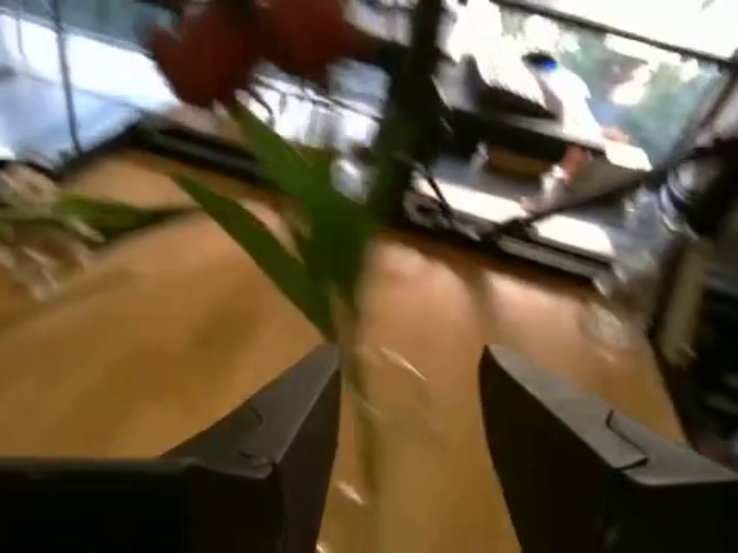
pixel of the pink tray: Can't see any pink tray.
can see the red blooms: True.
